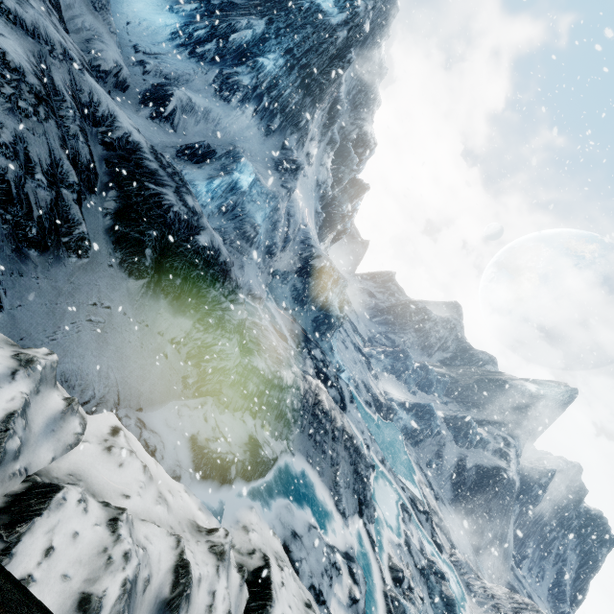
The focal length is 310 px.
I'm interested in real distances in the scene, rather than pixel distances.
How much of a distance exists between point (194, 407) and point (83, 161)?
7.07 m

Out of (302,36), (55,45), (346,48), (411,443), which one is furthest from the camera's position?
(411,443)

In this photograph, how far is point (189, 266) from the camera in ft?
32.4

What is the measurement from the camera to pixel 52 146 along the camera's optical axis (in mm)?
6844

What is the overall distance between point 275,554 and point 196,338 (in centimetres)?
636

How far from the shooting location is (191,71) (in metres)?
20.3

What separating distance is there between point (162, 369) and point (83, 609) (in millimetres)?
5157

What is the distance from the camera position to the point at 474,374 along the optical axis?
2746 inches

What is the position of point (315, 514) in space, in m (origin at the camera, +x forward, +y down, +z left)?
(12.00, 8.12, -0.32)

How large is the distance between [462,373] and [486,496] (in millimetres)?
29003

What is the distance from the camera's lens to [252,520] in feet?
27.9

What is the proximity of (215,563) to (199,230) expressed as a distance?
8.90 metres

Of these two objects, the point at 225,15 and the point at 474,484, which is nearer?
the point at 225,15

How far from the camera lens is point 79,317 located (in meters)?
6.59

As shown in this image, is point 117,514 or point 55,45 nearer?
point 117,514

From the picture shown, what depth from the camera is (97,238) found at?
25.2 feet

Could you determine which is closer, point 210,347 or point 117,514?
point 117,514

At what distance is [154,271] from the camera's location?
29.2 ft

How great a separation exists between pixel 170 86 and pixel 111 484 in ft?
69.5

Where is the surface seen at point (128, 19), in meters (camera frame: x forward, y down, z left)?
(19.05, -17.83, 11.10)

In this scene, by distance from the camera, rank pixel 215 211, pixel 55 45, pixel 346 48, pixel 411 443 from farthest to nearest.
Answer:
pixel 411 443, pixel 346 48, pixel 215 211, pixel 55 45

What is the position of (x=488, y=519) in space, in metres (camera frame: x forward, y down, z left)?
(44.91, 31.08, -26.59)

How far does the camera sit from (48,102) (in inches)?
276
